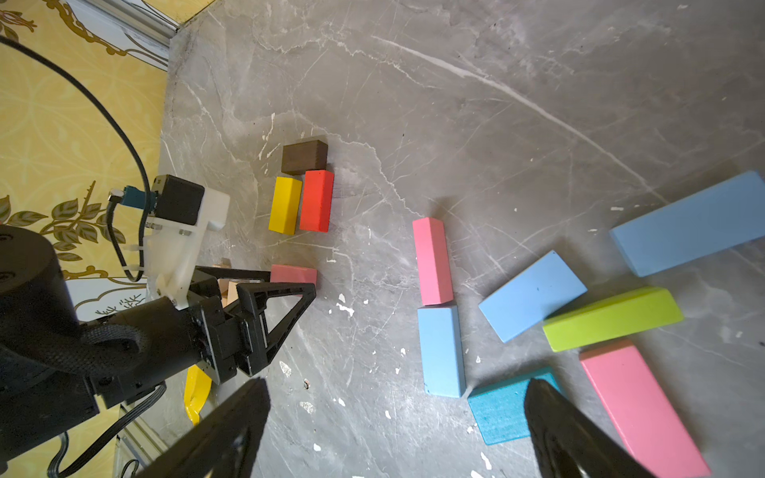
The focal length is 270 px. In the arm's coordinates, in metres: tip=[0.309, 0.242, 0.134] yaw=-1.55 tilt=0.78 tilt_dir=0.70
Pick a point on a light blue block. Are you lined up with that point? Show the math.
Light blue block: pixel (442, 351)
Going straight down, the gripper lands at: (481, 330)
Error right in the picture ≈ -0.025 m
Error up in the picture ≈ -0.013 m
Picture right, in the arm's axes = (cos(yaw), sin(yaw)) = (cos(-1.55), sin(-1.55)) = (0.021, -1.000)
Picture up, in the arm's axes = (-sin(yaw), cos(yaw)) = (1.000, 0.021)
Move = error right · picture right + error up · picture up = -0.025 · (0.021, -1.000) + (-0.013) · (1.000, 0.021) = (-0.014, 0.025) m
Goal = tip + move = (0.309, 0.242) + (-0.014, 0.025) = (0.295, 0.267) m
Length of the move = √((-0.014)² + 0.025²) = 0.029 m
Lined up (within 0.02 m)? 0.029 ≥ 0.02, so no
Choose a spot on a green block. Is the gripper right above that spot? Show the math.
Green block: pixel (612, 318)
Going straight down, the gripper lands at: (481, 330)
Error right in the picture ≈ 0.075 m
Error up in the picture ≈ 0.018 m
Picture right, in the arm's axes = (cos(yaw), sin(yaw)) = (cos(-1.55), sin(-1.55)) = (0.021, -1.000)
Picture up, in the arm's axes = (-sin(yaw), cos(yaw)) = (1.000, 0.021)
Move = error right · picture right + error up · picture up = 0.075 · (0.021, -1.000) + 0.018 · (1.000, 0.021) = (0.020, -0.075) m
Goal = tip + move = (0.309, 0.242) + (0.020, -0.075) = (0.329, 0.167) m
Length of the move = √(0.020² + (-0.075)²) = 0.078 m
Lined up (within 0.02 m)? 0.078 ≥ 0.02, so no
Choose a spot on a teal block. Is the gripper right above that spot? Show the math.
Teal block: pixel (501, 408)
Going straight down, the gripper lands at: (481, 330)
Error right in the picture ≈ 0.015 m
Error up in the picture ≈ -0.042 m
Picture right, in the arm's axes = (cos(yaw), sin(yaw)) = (cos(-1.55), sin(-1.55)) = (0.021, -1.000)
Picture up, in the arm's axes = (-sin(yaw), cos(yaw)) = (1.000, 0.021)
Move = error right · picture right + error up · picture up = 0.015 · (0.021, -1.000) + (-0.042) · (1.000, 0.021) = (-0.042, -0.016) m
Goal = tip + move = (0.309, 0.242) + (-0.042, -0.016) = (0.267, 0.226) m
Length of the move = √((-0.042)² + (-0.016)²) = 0.045 m
Lined up (within 0.02 m)? 0.045 ≥ 0.02, so no
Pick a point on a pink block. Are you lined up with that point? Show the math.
Pink block: pixel (432, 261)
Going straight down, the gripper lands at: (481, 330)
Error right in the picture ≈ -0.026 m
Error up in the picture ≈ 0.049 m
Picture right, in the arm's axes = (cos(yaw), sin(yaw)) = (cos(-1.55), sin(-1.55)) = (0.021, -1.000)
Picture up, in the arm's axes = (-sin(yaw), cos(yaw)) = (1.000, 0.021)
Move = error right · picture right + error up · picture up = -0.026 · (0.021, -1.000) + 0.049 · (1.000, 0.021) = (0.048, 0.027) m
Goal = tip + move = (0.309, 0.242) + (0.048, 0.027) = (0.357, 0.269) m
Length of the move = √(0.048² + 0.027²) = 0.055 m
Lined up (within 0.02 m)? 0.055 ≥ 0.02, so no
